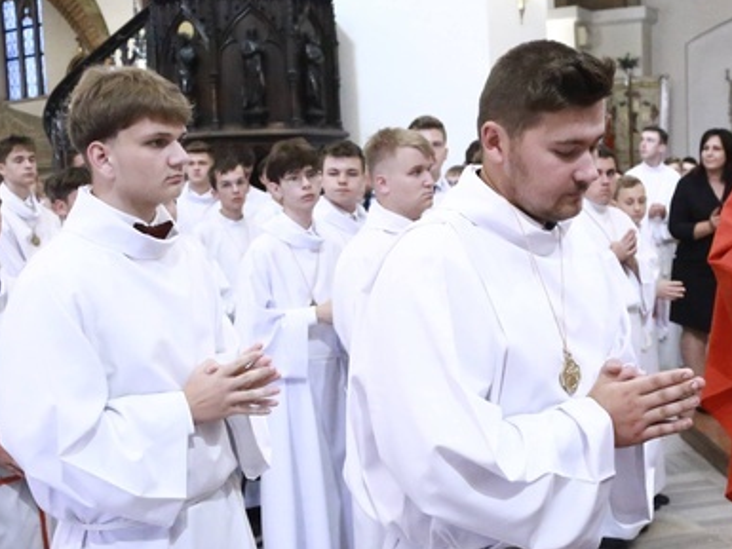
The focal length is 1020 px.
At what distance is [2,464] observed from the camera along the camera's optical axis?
9.14 feet

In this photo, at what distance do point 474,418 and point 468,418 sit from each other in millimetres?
13

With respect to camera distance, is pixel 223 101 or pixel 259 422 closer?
pixel 259 422

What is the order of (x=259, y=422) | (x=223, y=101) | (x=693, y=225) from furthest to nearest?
(x=223, y=101)
(x=693, y=225)
(x=259, y=422)

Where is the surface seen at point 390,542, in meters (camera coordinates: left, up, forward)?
(-0.05, -0.54, 2.02)

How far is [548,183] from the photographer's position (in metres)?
1.88

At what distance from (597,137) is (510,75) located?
0.20 m

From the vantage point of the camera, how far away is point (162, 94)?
2450mm

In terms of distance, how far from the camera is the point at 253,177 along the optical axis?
8514 millimetres

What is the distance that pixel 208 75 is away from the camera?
8.43 m

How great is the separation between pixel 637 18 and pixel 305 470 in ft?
40.3

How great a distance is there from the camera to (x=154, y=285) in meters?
2.43

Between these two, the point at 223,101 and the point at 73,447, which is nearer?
the point at 73,447

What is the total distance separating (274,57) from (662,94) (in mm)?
7790

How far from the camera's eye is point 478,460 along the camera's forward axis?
1.70m

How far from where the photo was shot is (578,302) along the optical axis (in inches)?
79.7

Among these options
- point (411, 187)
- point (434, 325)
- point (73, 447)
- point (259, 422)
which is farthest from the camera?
point (411, 187)

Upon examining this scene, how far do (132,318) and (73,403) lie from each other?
0.24m

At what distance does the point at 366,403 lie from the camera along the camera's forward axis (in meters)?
1.91

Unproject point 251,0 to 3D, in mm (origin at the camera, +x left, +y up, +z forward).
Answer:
(906, 2192, 8316)

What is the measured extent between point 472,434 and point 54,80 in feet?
76.0

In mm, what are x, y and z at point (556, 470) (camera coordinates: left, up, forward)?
(-330, -340, 1743)

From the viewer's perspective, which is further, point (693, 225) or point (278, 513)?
point (693, 225)
